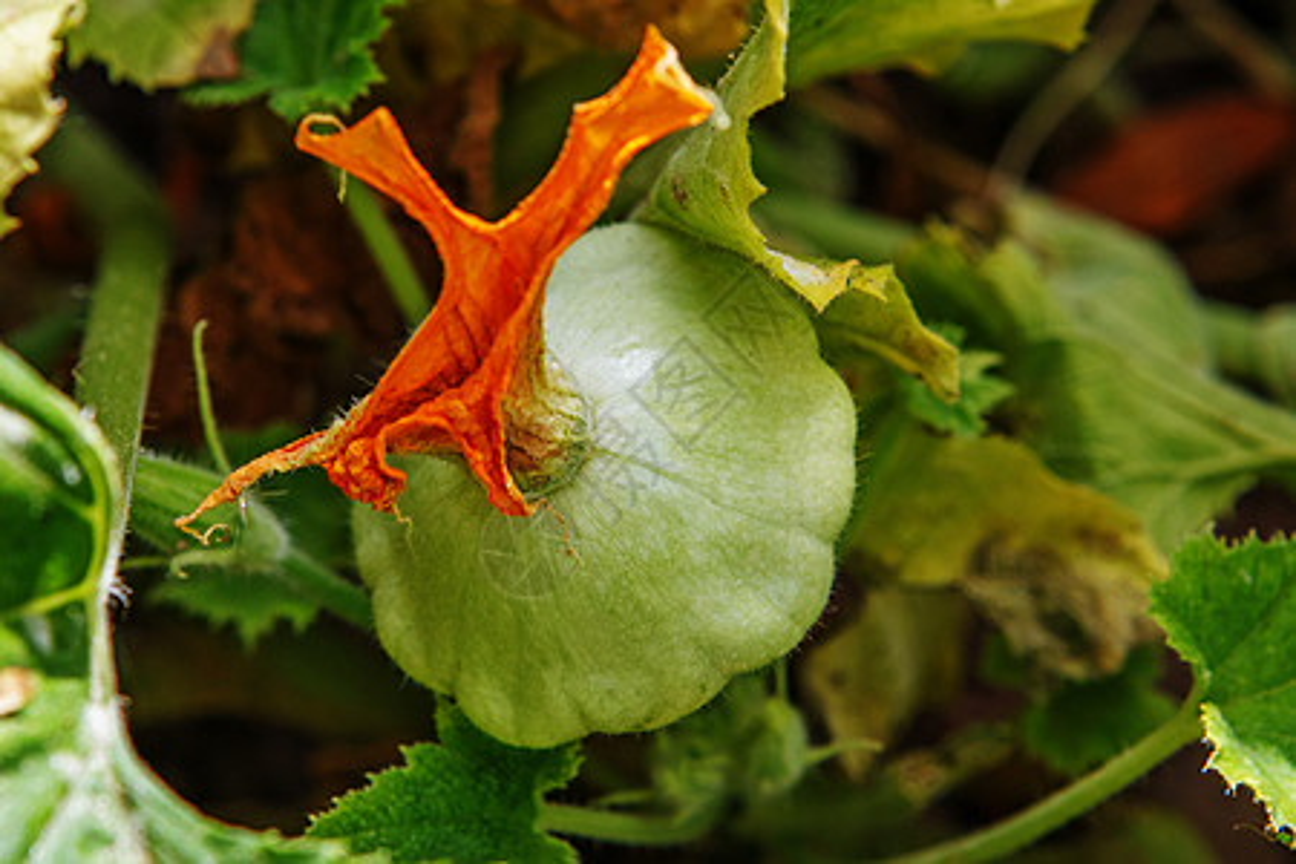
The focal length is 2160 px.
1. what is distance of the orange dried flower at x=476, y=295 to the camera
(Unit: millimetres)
324 millimetres.
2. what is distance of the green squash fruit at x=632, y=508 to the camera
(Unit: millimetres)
348 millimetres.
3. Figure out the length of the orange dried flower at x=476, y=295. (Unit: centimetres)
10.1 centimetres.
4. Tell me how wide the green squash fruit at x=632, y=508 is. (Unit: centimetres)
8.6 centimetres.
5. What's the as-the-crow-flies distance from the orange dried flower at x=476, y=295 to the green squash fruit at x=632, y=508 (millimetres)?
47 millimetres.
